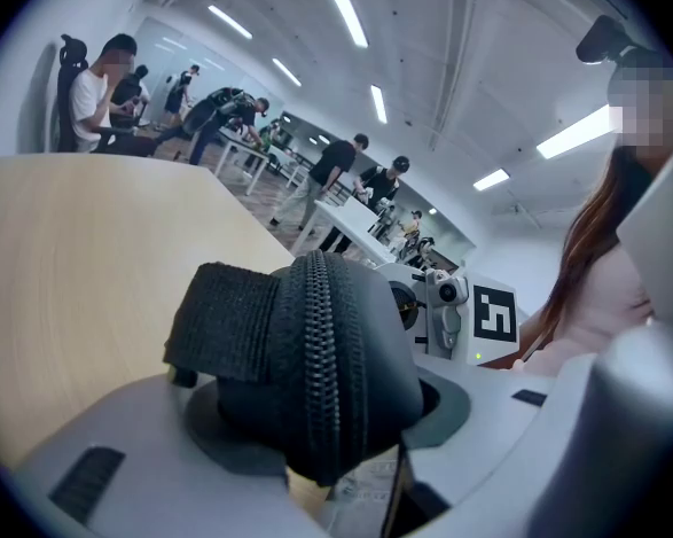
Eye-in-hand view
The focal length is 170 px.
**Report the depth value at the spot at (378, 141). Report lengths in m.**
Roughly 3.77 m.

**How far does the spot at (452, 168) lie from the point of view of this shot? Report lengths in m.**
Roughly 3.51 m.

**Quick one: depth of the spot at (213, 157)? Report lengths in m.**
Roughly 2.69 m.

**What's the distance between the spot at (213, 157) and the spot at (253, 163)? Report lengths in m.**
Roughly 0.88 m.

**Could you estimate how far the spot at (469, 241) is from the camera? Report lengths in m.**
Roughly 4.01 m.

